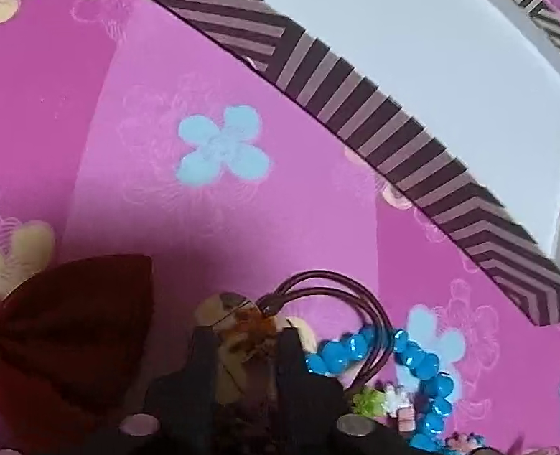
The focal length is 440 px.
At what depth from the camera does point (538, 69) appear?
0.280m

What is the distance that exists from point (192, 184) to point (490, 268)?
13.5cm

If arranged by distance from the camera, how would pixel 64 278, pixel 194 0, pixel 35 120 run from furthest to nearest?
pixel 194 0
pixel 35 120
pixel 64 278

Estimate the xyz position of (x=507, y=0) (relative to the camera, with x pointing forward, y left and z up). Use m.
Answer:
(0.276, -0.178, 0.174)

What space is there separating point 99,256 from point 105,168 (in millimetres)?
37

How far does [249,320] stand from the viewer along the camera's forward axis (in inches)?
5.55

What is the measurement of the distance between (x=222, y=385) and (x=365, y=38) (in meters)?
0.179

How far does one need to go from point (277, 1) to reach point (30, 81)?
123 millimetres

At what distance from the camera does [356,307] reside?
0.528 feet

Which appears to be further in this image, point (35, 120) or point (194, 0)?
point (194, 0)

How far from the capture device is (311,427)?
0.082 meters

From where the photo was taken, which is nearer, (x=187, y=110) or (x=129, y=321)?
(x=129, y=321)

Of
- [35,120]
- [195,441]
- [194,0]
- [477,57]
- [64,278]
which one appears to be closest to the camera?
[195,441]

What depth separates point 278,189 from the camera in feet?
0.543

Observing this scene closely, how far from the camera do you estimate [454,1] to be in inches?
10.38

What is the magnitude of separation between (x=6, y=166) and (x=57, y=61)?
1.96 inches

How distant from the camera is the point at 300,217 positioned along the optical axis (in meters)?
0.165

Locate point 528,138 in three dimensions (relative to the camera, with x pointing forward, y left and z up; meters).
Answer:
(0.240, -0.155, 0.055)

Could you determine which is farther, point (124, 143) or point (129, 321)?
point (124, 143)

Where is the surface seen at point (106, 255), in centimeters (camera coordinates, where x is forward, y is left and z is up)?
(13.5, 5.6, -0.9)

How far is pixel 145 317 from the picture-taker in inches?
4.98

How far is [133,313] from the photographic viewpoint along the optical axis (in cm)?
12.4

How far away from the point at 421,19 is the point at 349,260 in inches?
6.59
